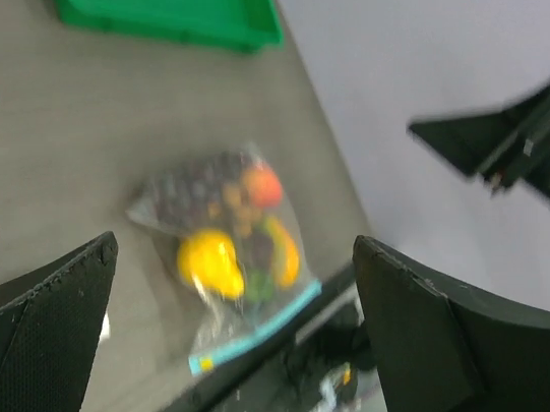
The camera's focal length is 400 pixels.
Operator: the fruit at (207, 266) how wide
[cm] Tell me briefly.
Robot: My estimate is 6.9 centimeters.
